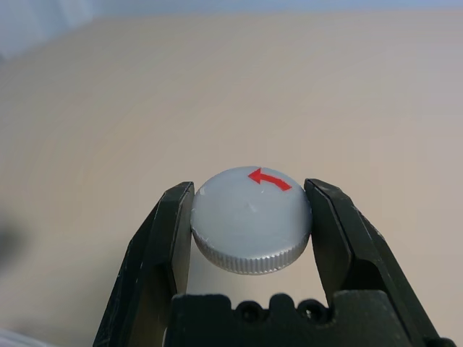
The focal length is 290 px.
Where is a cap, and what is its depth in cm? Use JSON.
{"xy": [251, 220], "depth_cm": 11.1}
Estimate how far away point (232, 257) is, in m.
0.102
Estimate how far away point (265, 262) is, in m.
0.102
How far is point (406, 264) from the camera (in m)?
0.179
